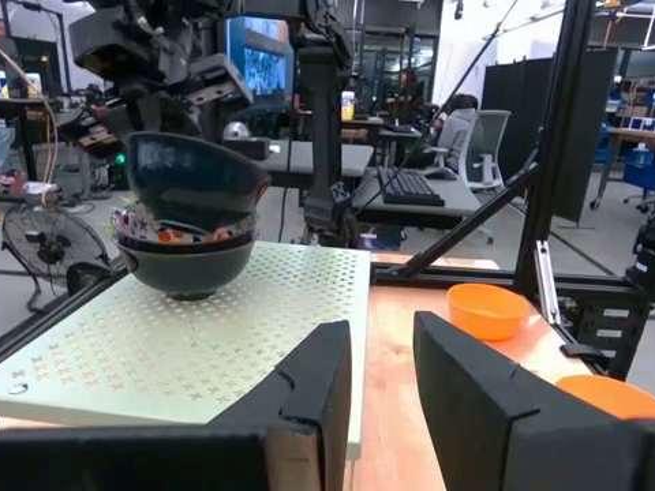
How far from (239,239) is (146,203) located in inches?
3.00

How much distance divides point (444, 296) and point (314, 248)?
359 mm

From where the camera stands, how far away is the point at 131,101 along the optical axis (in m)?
0.389

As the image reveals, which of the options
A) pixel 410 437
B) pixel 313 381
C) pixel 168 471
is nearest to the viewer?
pixel 168 471

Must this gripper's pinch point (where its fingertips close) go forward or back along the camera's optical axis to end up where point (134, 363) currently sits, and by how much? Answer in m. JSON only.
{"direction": "forward", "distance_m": 0.183}

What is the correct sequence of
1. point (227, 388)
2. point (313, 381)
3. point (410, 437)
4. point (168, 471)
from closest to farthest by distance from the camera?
point (168, 471)
point (313, 381)
point (227, 388)
point (410, 437)

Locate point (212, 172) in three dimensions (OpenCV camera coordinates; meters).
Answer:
(-0.085, -0.054, 0.328)

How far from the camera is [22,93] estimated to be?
155.73 inches

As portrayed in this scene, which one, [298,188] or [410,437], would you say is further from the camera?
[298,188]

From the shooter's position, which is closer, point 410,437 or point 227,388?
point 227,388

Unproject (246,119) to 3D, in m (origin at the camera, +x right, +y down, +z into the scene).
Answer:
(-0.234, -0.364, 1.283)

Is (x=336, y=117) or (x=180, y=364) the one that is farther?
(x=336, y=117)

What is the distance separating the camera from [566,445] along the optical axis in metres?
0.045

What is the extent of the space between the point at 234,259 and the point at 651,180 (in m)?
6.040

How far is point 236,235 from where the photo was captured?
36.5 centimetres

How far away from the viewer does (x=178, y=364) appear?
0.293 meters

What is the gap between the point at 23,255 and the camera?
2.457m

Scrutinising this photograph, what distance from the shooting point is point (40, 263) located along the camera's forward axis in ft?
8.015

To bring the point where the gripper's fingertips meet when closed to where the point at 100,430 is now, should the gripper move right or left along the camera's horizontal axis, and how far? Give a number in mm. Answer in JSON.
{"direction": "left", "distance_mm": 31}

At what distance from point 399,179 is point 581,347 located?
84.3cm

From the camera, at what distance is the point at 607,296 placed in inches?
31.98

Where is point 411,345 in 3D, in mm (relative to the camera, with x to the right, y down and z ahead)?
(120, 144, 630)

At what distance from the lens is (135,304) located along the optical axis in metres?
0.369

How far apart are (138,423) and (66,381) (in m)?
0.061

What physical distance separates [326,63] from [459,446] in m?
0.657

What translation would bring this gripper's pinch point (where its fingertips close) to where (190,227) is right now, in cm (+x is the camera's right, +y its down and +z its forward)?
(-11.6, -3.4, 22.7)

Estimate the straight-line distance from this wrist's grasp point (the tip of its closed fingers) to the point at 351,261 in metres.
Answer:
0.391
